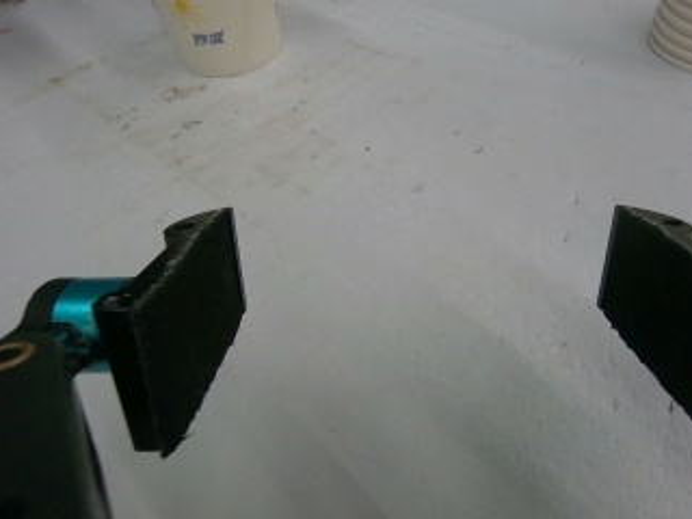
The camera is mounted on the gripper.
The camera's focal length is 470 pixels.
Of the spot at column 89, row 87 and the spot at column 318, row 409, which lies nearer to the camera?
the spot at column 318, row 409
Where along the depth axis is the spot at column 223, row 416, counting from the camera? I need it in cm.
approximately 12.3 cm
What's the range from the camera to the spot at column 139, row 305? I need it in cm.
approximately 6.9 cm
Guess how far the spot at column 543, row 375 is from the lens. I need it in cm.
approximately 11.8 cm
